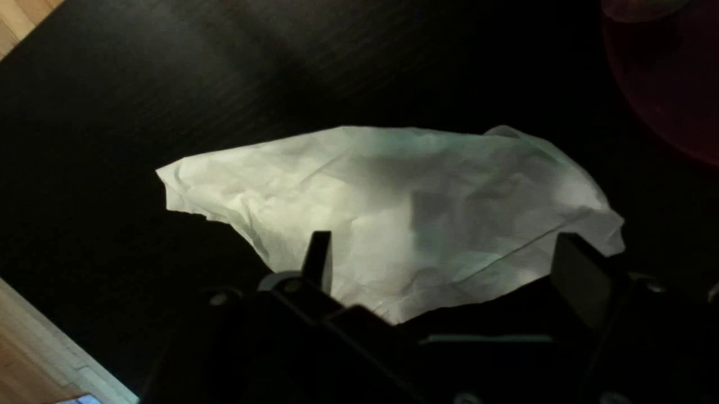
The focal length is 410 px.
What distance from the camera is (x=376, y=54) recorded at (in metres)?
0.202

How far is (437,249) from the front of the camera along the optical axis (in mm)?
233

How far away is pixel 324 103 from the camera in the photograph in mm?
215

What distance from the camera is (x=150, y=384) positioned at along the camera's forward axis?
8.1 centimetres

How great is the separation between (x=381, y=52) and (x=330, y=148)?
0.055m

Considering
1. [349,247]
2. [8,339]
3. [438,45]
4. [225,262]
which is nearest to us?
[438,45]

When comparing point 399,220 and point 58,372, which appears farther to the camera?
point 58,372

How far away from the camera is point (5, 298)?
134.4 centimetres

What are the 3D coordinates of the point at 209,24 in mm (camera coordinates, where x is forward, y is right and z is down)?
(203, -76, -88)

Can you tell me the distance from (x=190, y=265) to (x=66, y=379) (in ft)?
5.463

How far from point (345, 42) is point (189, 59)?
81mm

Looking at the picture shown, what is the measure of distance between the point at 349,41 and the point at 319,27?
0.053ft

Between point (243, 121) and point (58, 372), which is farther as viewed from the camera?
point (58, 372)

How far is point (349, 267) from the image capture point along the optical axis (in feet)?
0.817

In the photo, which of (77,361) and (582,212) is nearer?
(582,212)

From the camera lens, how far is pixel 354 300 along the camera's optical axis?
0.855 ft

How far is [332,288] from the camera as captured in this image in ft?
0.851

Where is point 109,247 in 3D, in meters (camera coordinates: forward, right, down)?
(0.266, -0.163, 0.028)

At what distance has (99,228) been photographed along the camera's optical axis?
0.261m

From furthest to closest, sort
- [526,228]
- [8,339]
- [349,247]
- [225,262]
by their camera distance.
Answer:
[8,339]
[225,262]
[349,247]
[526,228]

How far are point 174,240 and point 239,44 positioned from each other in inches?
5.08

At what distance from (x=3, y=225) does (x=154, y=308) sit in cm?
10.7

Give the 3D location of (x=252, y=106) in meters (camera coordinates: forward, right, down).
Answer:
(0.218, -0.059, -0.051)
